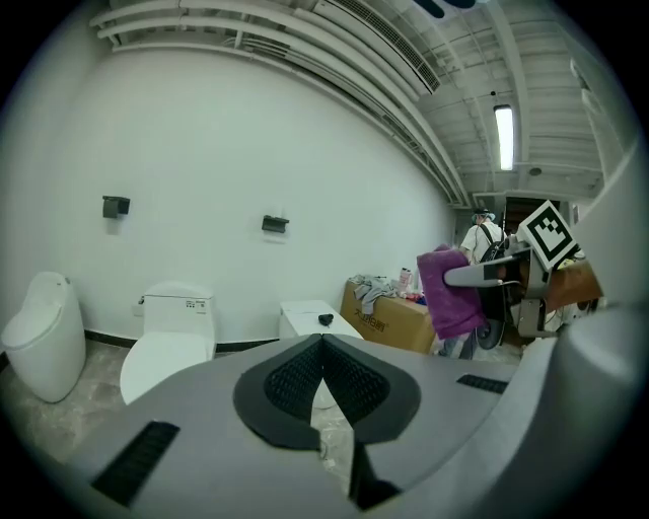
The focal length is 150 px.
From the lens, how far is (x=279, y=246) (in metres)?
1.117

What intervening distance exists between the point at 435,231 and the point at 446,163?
4.408 feet

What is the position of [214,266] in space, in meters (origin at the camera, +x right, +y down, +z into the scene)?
(-0.717, 0.046, 0.901)

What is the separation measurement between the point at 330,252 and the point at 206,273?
0.987m

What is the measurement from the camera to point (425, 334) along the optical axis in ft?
3.077

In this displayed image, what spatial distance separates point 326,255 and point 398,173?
1473 mm

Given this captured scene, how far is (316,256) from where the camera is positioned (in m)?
1.299

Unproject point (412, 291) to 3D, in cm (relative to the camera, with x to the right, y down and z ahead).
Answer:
(88.8, 31.6, 134.3)

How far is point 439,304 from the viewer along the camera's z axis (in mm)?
193

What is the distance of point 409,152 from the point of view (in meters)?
1.782

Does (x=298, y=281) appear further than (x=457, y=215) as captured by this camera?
No

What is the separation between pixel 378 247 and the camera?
5.550 feet

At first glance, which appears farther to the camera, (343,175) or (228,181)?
(343,175)

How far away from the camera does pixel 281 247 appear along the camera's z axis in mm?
1127

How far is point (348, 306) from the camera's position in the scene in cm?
143.0

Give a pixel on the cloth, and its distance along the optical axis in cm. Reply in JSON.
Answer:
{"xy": [451, 293], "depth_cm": 18.2}

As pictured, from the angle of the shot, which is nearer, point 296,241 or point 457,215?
point 296,241

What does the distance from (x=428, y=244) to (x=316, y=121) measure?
8.536 ft
